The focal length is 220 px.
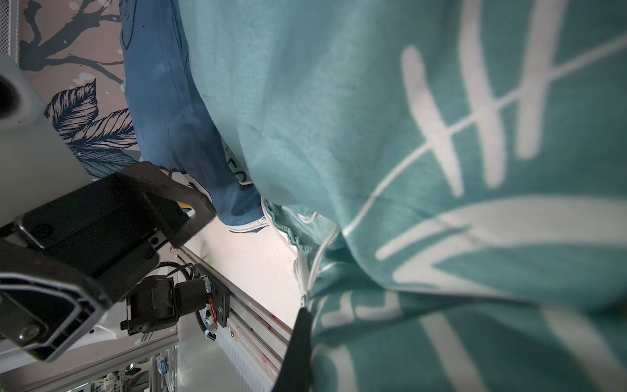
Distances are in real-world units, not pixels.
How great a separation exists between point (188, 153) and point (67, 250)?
0.672 ft

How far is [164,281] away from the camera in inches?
16.90

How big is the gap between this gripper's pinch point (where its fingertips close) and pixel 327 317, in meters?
0.01

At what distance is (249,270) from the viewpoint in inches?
14.78

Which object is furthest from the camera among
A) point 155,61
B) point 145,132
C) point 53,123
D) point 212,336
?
point 53,123

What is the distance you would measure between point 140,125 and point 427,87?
1.384ft

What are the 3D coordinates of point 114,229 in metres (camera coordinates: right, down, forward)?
(-0.129, 0.021, 0.144)

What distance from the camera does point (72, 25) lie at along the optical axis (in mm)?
553

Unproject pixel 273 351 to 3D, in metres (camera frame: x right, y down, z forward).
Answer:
(-0.055, 0.213, 0.319)

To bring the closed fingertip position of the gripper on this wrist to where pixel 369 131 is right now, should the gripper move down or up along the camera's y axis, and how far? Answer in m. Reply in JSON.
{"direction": "up", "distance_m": 0.065}

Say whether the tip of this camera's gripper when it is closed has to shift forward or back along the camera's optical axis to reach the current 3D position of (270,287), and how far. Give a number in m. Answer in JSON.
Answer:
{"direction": "forward", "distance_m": 0.234}

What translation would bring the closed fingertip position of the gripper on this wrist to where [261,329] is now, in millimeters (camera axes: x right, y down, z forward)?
(-79, 146, 249)

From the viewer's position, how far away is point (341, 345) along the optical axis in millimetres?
71

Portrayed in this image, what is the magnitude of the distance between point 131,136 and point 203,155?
539 millimetres

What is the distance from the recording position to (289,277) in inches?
11.59

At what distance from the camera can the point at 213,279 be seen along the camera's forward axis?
47.9cm

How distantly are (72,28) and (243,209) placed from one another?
2.270 ft

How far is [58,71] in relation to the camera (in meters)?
0.54

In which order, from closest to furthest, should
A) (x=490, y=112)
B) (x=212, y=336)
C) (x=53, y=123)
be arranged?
1. (x=490, y=112)
2. (x=212, y=336)
3. (x=53, y=123)

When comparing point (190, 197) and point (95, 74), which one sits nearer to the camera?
point (190, 197)

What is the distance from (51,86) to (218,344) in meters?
0.70

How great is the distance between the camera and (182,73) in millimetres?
277

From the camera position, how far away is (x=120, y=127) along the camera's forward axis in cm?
63.3

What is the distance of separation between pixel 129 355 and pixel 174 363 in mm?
226

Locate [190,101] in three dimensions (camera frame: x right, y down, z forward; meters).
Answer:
(-0.153, -0.110, 0.278)

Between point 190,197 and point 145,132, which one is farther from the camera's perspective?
point 145,132

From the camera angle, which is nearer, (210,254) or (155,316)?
(155,316)
